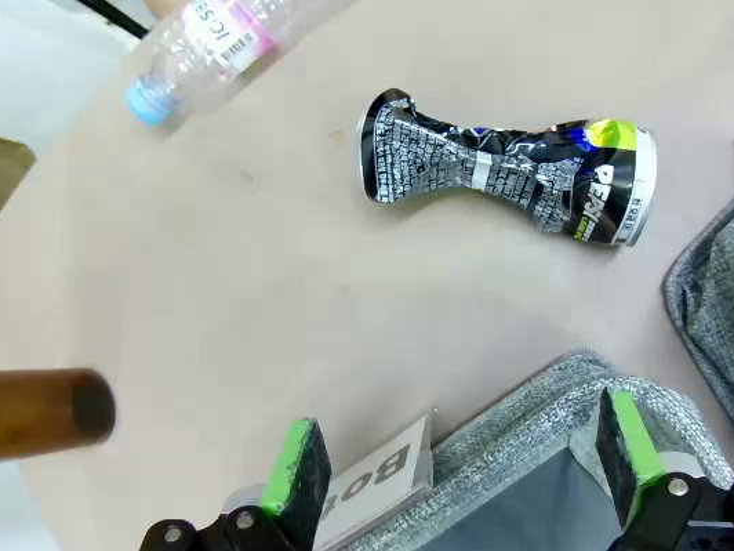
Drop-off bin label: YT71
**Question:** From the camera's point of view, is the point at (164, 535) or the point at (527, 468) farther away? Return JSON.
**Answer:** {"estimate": "point at (527, 468)"}

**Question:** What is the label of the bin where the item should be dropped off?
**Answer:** The drop-off bin's label is YT71.

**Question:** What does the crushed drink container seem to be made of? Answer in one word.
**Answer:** Metal

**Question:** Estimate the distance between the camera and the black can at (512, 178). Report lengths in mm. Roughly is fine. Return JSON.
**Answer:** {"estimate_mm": 199}

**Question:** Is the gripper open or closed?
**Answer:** It is open.

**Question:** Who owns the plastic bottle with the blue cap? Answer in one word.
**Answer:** Unknown

